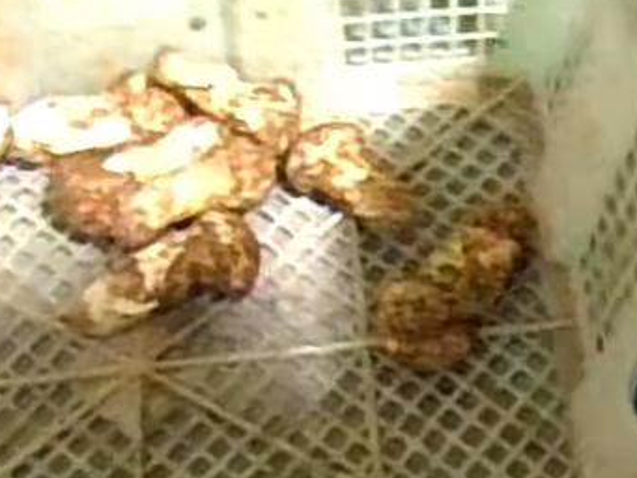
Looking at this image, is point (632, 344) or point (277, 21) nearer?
point (632, 344)

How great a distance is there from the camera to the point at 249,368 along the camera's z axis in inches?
24.77

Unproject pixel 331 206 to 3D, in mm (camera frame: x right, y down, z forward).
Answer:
(7, -16, 662)

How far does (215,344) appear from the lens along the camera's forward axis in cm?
63.8

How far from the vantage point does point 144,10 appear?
2.149ft

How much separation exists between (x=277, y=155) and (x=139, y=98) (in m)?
0.08

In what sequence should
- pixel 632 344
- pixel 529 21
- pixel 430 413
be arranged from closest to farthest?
1. pixel 632 344
2. pixel 430 413
3. pixel 529 21

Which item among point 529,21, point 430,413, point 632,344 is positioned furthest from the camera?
point 529,21

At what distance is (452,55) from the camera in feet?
2.25

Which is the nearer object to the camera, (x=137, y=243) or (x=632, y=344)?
(x=632, y=344)

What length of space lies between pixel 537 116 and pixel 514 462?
0.615 feet

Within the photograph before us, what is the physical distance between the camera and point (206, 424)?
0.61m

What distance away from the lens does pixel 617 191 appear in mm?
563

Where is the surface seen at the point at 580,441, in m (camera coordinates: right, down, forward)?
(0.119, 0.093, 0.601)

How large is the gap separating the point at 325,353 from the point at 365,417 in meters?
0.04

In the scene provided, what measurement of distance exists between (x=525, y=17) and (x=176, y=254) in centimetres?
21.0

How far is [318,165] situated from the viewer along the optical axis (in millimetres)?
644

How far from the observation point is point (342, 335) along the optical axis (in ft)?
2.08

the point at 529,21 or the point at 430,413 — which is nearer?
the point at 430,413

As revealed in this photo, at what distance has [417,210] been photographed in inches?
25.77

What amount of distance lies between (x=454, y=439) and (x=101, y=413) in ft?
0.53

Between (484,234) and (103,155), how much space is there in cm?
19.4

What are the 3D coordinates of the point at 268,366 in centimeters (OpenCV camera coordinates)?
(-2.4, 6.0, 63.0)
